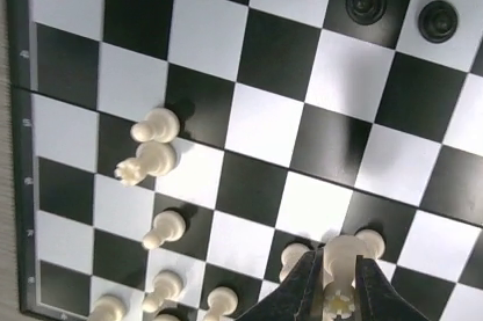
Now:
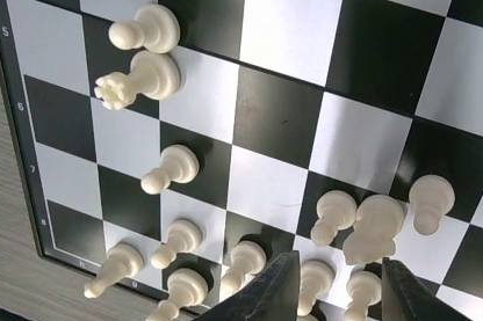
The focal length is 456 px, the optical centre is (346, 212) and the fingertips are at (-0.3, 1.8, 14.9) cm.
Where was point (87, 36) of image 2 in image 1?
[101, 128]
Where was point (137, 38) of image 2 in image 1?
[152, 134]
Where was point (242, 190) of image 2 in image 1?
[220, 246]
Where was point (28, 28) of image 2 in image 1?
[48, 121]
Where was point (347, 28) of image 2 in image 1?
[306, 128]
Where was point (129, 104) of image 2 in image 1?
[140, 181]
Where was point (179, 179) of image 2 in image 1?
[170, 237]
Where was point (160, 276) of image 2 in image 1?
out of view
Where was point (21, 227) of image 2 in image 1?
out of view
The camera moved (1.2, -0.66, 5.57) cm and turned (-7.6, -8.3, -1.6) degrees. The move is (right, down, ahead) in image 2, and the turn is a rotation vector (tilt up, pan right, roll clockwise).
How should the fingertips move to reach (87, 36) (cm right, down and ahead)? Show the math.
Match in image 1: (101, 128)
Lens distortion: small
With the camera's turn undone = (101, 128) rotated by (7.6, 8.3, 1.6) degrees = (177, 65)
Disparity in x = 177 - 87 = 90 px
Pixels from centre = 177 - 346 = -169 px
Depth = (focal length * move right - pixels from centre * move ahead) / disparity = (456 * 1.2 - (-169) * 5.57) / 90 = (547.2 - (-941.33)) / 90 = 1488.53 / 90 = 16.5 cm
Right of the camera = (x - centre x) * depth / focal length = (87 - 346) * 16.5 / 456 = -9.4 cm
Down from the camera = (y - centre y) * depth / focal length = (36 - 212) * 16.5 / 456 = -6.4 cm
Offset = (right, down, depth) - fingertips = (-9.4, -6.4, 16.5) - (-0.3, 1.8, 14.9) = (-9.1, -8.2, 1.6) cm
Is that point where the fingertips would close? no
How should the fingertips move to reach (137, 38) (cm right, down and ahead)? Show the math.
Match in image 1: (152, 134)
Lens distortion: small
With the camera's turn undone = (152, 134) rotated by (7.6, 8.3, 1.6) degrees = (224, 71)
Disparity in x = 224 - 137 = 87 px
Pixels from centre = 224 - 346 = -122 px
Depth = (focal length * move right - pixels from centre * move ahead) / disparity = (456 * 1.2 - (-122) * 5.57) / 87 = (547.2 - (-679.54)) / 87 = 1226.74 / 87 = 14.1 cm
Right of the camera = (x - centre x) * depth / focal length = (137 - 346) * 14.1 / 456 = -6.5 cm
Down from the camera = (y - centre y) * depth / focal length = (38 - 212) * 14.1 / 456 = -5.4 cm
Offset = (right, down, depth) - fingertips = (-6.5, -5.4, 14.1) - (-0.3, 1.8, 14.9) = (-6.2, -7.2, -0.8) cm
Is that point where the fingertips would close? no
